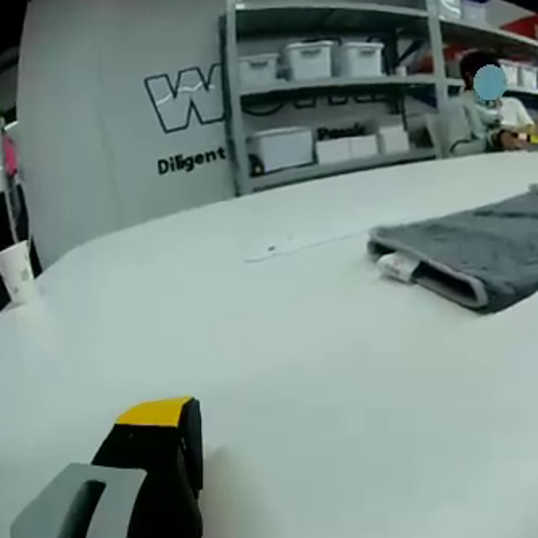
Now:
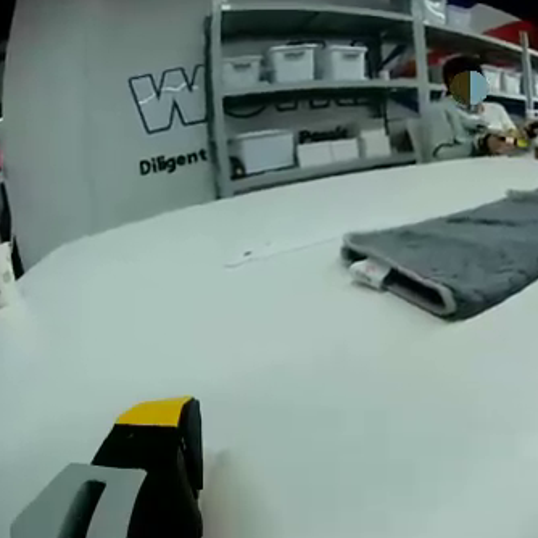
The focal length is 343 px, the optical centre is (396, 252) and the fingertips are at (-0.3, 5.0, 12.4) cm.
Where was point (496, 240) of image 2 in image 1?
[524, 233]
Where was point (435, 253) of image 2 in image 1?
[463, 246]
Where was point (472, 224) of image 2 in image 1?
[497, 217]
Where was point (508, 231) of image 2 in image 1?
[535, 223]
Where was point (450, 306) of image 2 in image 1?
[481, 299]
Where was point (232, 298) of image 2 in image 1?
[256, 294]
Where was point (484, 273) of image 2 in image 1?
[515, 264]
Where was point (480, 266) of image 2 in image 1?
[511, 258]
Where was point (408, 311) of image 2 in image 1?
[437, 304]
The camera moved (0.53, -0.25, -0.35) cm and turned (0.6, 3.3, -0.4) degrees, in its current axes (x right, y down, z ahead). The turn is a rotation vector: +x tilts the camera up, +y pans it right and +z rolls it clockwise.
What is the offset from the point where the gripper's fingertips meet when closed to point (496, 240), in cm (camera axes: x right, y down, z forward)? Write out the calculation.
Same point in image 1: (524, 233)
Lens distortion: small
With the camera's turn undone = (524, 233) rotated by (-0.6, -3.3, 0.4) degrees = (502, 238)
Shift in x = 502 - 496 = 6 px, too small to triangulate
Depth: about 31.2 cm
Right of the camera: about 9.4 cm
Down from the camera: about -1.1 cm
Offset = (right, down, depth) - fingertips = (9.4, -1.1, 31.2) - (-0.3, 5.0, 12.4) = (9.7, -6.1, 18.8) cm
Is that point where the fingertips would close? no
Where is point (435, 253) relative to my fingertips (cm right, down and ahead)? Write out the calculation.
Same point in image 1: (463, 246)
Lens distortion: small
With the camera's turn undone = (463, 246) rotated by (-0.6, -3.3, 0.4) degrees = (443, 250)
Shift in x = 443 - 435 = 8 px, too small to triangulate
Depth: about 28.7 cm
Right of the camera = (x - centre x) * depth / focal length = (435 - 396) * 28.7 / 343 = 3.3 cm
Down from the camera = (y - centre y) * depth / focal length = (253 - 252) * 28.7 / 343 = 0.1 cm
Offset = (right, down, depth) - fingertips = (3.3, 0.1, 28.7) - (-0.3, 5.0, 12.4) = (3.6, -4.9, 16.3) cm
Is that point where the fingertips would close? no
